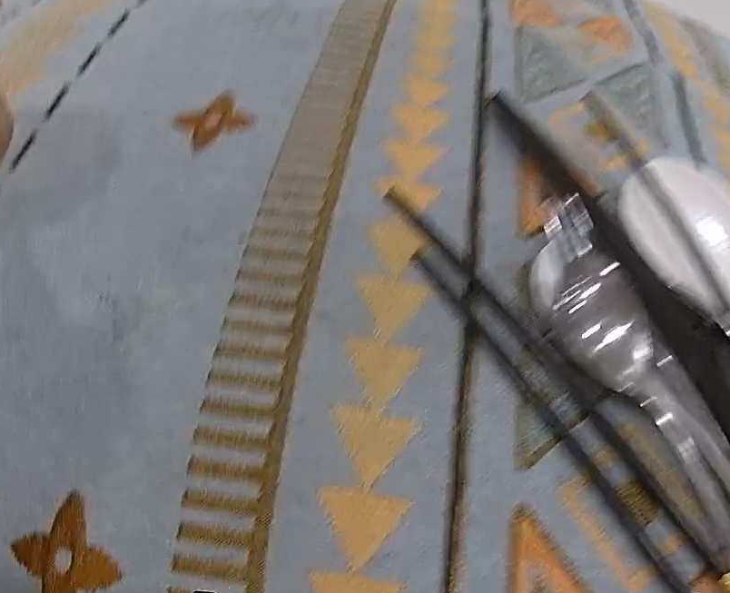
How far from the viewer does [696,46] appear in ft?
1.334

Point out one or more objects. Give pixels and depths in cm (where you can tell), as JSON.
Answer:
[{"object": "clear plastic spoon", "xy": [601, 336]}, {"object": "white spoon", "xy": [715, 257], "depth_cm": 21.6}]

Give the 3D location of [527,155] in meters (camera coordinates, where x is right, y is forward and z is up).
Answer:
(0.078, 0.270, 0.074)

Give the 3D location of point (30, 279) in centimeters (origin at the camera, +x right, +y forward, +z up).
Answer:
(-14.4, 21.3, 1.7)

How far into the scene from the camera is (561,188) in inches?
10.18

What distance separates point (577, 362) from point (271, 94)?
0.662 feet

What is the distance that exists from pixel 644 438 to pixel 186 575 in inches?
6.80

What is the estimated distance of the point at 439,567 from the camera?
0.161 metres

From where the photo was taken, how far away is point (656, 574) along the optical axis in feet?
0.528

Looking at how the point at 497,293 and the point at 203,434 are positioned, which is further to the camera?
the point at 497,293

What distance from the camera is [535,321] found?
21.5 cm

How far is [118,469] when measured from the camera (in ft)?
0.565

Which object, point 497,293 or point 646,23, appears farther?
point 646,23

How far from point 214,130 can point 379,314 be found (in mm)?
133

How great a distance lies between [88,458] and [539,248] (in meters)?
0.198

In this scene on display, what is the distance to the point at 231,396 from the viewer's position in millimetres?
189

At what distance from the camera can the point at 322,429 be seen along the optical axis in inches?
7.26

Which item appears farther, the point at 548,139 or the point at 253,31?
the point at 253,31
